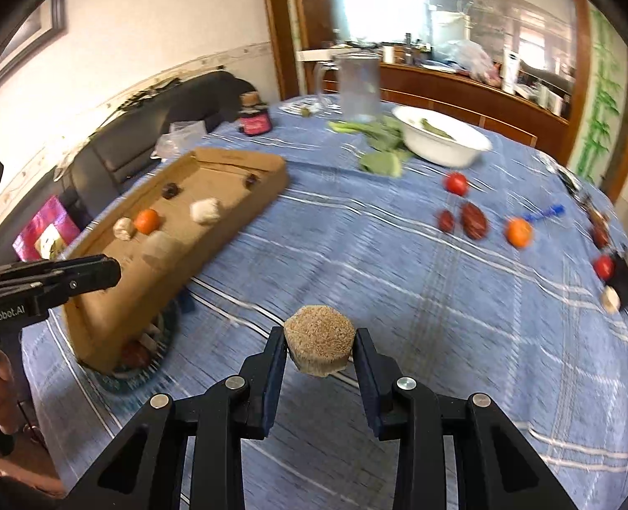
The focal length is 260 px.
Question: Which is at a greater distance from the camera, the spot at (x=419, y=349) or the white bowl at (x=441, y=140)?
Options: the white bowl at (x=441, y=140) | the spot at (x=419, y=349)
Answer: the white bowl at (x=441, y=140)

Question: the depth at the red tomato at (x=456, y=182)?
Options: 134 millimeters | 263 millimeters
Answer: 263 millimeters

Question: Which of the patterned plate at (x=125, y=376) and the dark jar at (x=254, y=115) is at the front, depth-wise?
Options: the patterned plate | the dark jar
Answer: the patterned plate

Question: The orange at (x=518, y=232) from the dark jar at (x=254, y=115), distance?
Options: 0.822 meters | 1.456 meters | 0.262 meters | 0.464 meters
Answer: 0.464 meters

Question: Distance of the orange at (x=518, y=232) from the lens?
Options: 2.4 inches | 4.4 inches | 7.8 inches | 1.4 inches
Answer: 7.8 inches

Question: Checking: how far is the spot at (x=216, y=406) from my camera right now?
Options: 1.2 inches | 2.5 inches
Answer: 2.5 inches

